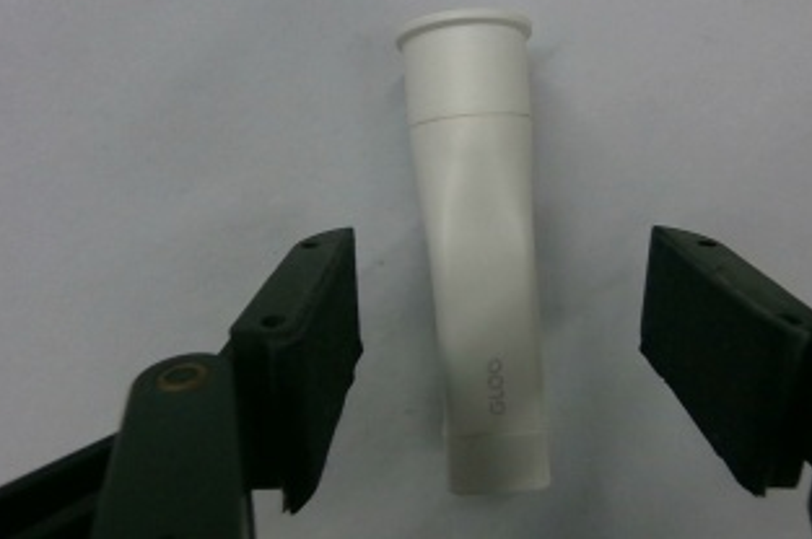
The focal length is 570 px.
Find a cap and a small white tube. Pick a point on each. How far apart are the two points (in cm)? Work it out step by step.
Cap: at (470, 63), depth ≈ 10.7 cm
Small white tube: at (478, 268), depth ≈ 11.0 cm
Difference across the image ≈ 3.9 cm
Depth difference = 11.0 - 10.7 = 0.3 cm
Total distance = sqrt(difference across the image^2 + depth difference^2) = sqrt(3.9^2 + 0.3^2) = 3.9 cm
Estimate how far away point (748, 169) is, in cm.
12.8
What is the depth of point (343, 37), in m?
0.133
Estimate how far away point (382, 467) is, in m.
0.132
